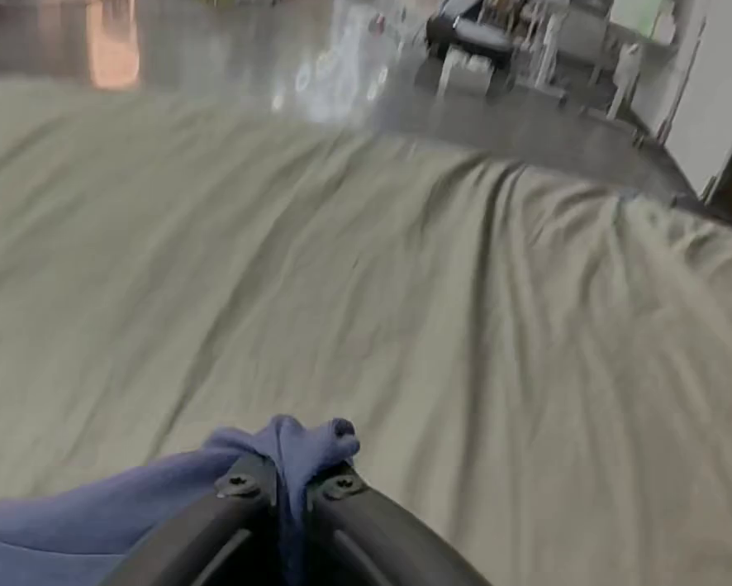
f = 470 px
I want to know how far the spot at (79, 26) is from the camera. Looking through the camera, the spot at (79, 26) is about 3.36 m away.
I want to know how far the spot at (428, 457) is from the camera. Looking through the camera, the spot at (428, 457) is about 0.32 m away.
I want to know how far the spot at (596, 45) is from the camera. Looking through the camera, the spot at (596, 45) is about 4.02 m away.
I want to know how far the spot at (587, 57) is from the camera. Looking through the camera, the spot at (587, 57) is about 4.17 m away.
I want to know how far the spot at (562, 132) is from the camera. Looking through the camera, the spot at (562, 132) is about 2.68 m away.
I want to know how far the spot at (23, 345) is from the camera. Looking through the camera, the spot at (23, 345) is about 0.31 m away.
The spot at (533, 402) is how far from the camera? The spot at (533, 402) lies at roughly 0.38 m from the camera.
